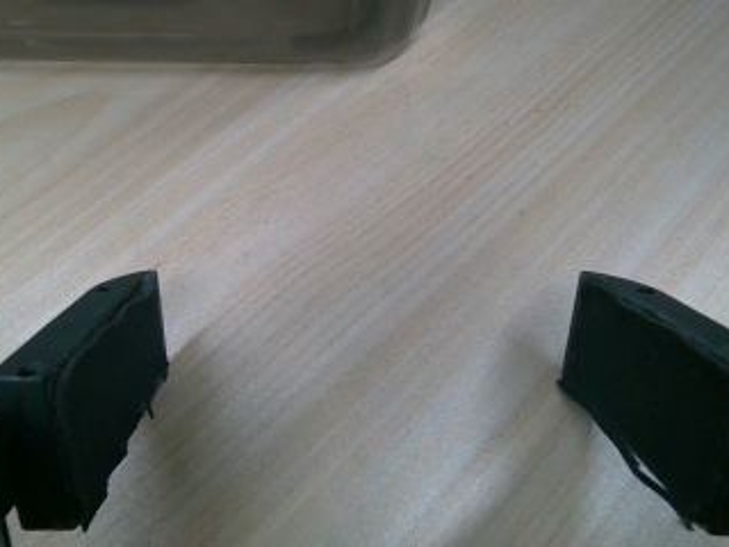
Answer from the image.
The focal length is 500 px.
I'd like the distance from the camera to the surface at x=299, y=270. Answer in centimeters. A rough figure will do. approx. 11 centimeters
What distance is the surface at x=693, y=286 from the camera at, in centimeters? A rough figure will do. approx. 12 centimeters
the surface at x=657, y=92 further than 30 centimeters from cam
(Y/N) N
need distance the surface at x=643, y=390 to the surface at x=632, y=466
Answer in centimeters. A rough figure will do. approx. 3 centimeters
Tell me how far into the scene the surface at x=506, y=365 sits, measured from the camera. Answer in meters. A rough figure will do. approx. 0.11 meters
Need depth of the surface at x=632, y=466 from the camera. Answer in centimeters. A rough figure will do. approx. 10 centimeters
